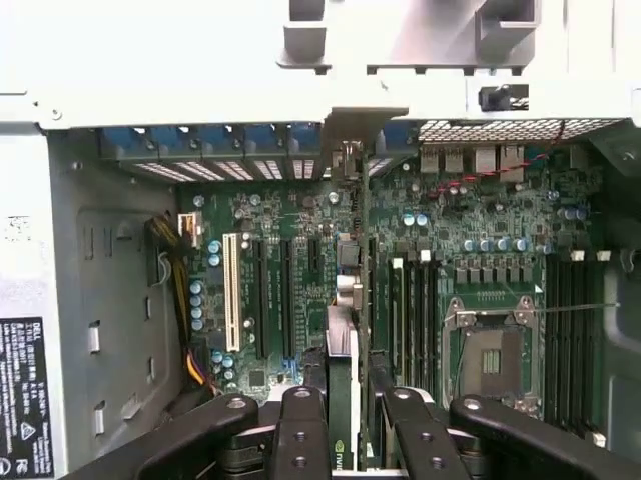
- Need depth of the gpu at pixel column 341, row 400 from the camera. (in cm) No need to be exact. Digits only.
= 13
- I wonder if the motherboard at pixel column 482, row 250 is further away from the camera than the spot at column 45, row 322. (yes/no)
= yes
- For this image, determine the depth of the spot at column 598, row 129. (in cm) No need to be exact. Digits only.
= 24
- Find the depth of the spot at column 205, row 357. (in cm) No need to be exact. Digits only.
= 29
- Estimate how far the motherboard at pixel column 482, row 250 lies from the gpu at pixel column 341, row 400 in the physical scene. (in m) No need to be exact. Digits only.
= 0.21
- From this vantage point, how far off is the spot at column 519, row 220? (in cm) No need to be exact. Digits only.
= 30
